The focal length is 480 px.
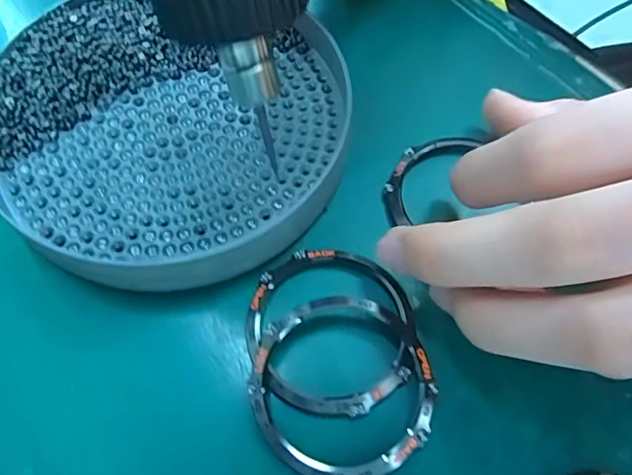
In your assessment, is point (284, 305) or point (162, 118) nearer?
point (284, 305)

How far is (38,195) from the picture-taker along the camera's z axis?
0.482ft

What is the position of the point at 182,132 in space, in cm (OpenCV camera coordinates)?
(-4.4, -3.4, 15.9)

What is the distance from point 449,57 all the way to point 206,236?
0.414 feet

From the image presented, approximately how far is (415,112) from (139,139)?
0.107 meters

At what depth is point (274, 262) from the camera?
14.5cm

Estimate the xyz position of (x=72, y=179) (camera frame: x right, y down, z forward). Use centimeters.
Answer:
(-7.5, -1.8, 15.0)

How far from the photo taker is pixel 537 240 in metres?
0.097

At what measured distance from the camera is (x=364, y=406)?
0.404ft

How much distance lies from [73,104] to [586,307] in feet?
0.520

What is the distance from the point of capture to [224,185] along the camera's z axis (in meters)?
0.150

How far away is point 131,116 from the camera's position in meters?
0.162

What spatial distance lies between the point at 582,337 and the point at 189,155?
12.0cm

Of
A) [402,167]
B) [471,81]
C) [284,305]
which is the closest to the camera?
[284,305]

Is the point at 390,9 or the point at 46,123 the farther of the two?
the point at 390,9

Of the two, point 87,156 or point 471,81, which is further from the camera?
point 471,81

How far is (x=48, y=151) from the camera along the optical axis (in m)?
0.155

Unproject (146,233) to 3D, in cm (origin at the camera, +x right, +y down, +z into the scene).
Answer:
(-5.0, -0.1, 14.2)

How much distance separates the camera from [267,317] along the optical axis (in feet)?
0.440

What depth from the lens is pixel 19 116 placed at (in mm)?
155

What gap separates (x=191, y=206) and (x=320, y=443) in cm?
7.8

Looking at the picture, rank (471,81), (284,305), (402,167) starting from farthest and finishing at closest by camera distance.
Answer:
(471,81)
(402,167)
(284,305)

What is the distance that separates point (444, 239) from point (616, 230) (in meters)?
0.034
